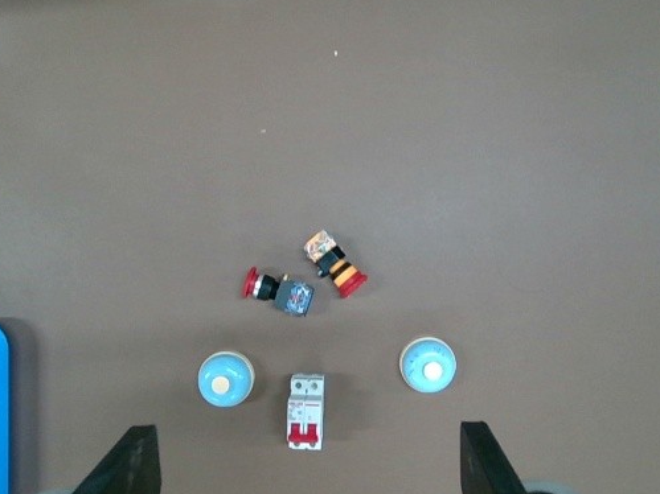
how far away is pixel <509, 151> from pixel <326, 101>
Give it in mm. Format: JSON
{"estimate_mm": 226}
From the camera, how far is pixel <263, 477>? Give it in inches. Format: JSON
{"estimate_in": 23.7}
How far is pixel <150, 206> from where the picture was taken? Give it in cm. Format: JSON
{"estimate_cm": 61.7}
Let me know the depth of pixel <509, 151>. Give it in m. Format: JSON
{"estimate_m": 0.600}
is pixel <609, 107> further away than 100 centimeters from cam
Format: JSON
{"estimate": false}
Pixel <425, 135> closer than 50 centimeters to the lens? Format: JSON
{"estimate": false}
